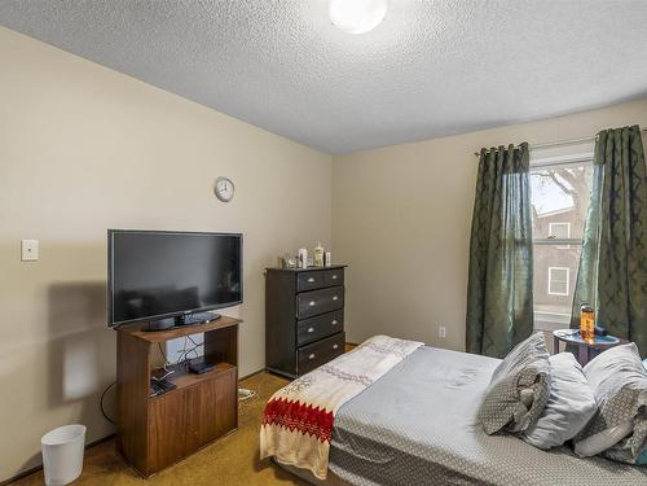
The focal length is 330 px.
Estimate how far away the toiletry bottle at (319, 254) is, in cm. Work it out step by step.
Edge pixels: (319, 241), (318, 267)
Physical span ≈ 28.2 cm
Span in the image = √((319 - 318)² + (267 - 241)²) = 26 px
Depth = focal length × physical span / span in the image = 330 × 28.2 / 26 = 357.9 cm
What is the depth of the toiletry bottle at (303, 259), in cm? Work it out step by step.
Edge pixels: (302, 247), (303, 268)
Physical span ≈ 21.6 cm
Span in the image = √((303 - 302)² + (268 - 247)²) = 21 px
Depth = focal length × physical span / span in the image = 330 × 21.6 / 21 = 339.4 cm
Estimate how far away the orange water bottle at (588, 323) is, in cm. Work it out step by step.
Edge pixels: (587, 303), (587, 341)
Physical span ≈ 27.8 cm
Span in the image = 341 - 303 = 38 px
Depth = focal length × physical span / span in the image = 330 × 27.8 / 38 = 241.4 cm
